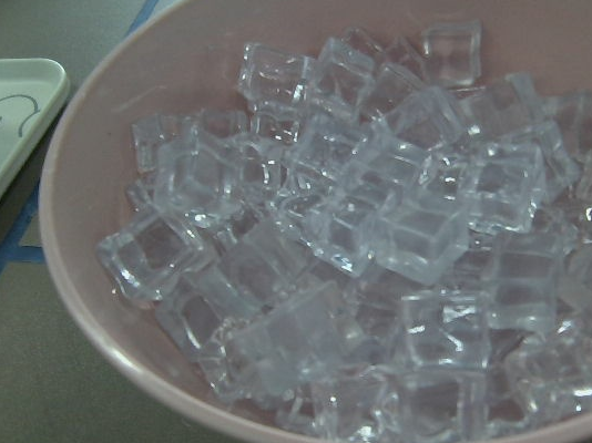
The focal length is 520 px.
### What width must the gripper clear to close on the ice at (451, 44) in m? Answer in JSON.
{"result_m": 0.022}

